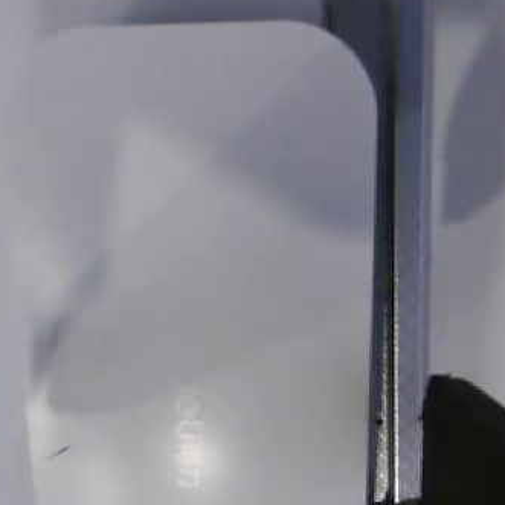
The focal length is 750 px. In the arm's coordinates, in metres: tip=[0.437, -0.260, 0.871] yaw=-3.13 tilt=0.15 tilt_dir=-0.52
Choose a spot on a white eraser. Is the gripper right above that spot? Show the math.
White eraser: at (205, 345)
Spot straight below the gripper: (221, 327)
Offset right in the picture: about -0.003 m
Offset up in the picture: about -0.004 m
Picture right, in the arm's axes = (cos(yaw), sin(yaw)) = (cos(-3.13), sin(-3.13)) = (-1.000, -0.012)
Picture up, in the arm's axes = (-sin(yaw), cos(yaw)) = (0.012, -1.000)
Move = offset right * picture right + offset up * picture up = -0.003 * (-1.000, -0.012) + (-0.004) * (0.012, -1.000) = (0.003, 0.004) m
Target = tip + move = (0.437, -0.260) + (0.003, 0.004) = (0.440, -0.256) m
Length of the move = sqrt(0.003^2 + 0.004^2) = 0.005 m
Lined up (within 0.02 m)? 0.005 < 0.02, so yes
